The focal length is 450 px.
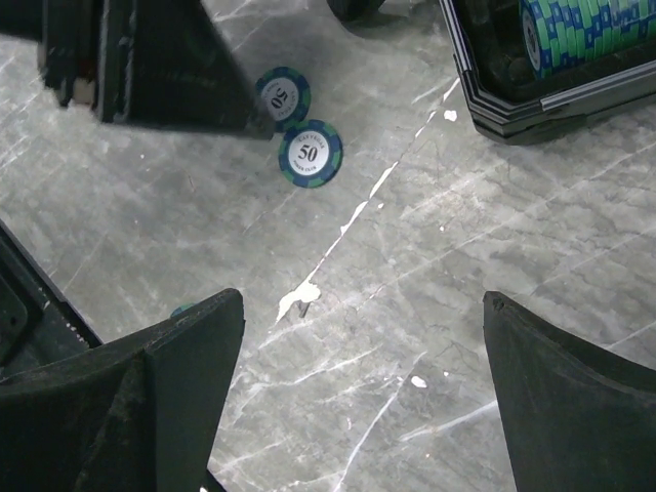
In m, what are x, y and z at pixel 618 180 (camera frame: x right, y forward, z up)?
(0.138, 0.195, 0.031)

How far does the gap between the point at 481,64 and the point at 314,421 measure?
0.672 ft

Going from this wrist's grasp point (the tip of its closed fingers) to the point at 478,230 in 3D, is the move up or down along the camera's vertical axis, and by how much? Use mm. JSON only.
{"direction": "up", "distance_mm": 26}

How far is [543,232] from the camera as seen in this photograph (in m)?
0.209

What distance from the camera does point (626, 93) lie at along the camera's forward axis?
0.167 m

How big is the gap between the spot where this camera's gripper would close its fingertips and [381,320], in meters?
0.096

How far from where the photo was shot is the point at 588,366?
7.7cm

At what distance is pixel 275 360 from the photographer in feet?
0.875

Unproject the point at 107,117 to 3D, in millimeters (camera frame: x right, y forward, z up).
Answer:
(-87, 187, 51)

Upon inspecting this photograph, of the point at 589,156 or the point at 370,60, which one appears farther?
the point at 370,60

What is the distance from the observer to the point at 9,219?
1.206 feet

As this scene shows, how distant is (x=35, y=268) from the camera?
0.358m

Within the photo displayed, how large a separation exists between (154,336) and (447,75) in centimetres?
19.8

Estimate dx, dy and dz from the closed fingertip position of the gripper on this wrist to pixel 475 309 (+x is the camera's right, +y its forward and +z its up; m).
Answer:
(0.064, 0.072, -0.014)

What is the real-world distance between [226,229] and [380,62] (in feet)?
0.447

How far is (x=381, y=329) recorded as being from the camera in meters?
0.241

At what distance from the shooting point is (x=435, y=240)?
0.757 feet

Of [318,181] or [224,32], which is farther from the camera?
[224,32]

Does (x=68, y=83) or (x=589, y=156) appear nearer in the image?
(x=68, y=83)

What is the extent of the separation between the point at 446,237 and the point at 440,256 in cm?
1.1

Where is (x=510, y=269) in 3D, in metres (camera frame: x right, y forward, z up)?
(0.092, 0.214, -0.012)

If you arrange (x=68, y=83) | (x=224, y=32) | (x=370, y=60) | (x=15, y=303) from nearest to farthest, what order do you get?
(x=68, y=83) < (x=370, y=60) < (x=224, y=32) < (x=15, y=303)

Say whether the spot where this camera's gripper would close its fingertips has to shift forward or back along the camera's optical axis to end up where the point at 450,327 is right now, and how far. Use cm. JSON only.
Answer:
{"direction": "forward", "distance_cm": 7.6}

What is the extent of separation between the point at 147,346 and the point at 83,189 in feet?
0.925

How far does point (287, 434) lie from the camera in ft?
0.857

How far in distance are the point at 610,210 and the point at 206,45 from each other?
0.202m

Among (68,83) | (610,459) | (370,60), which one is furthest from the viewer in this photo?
(370,60)
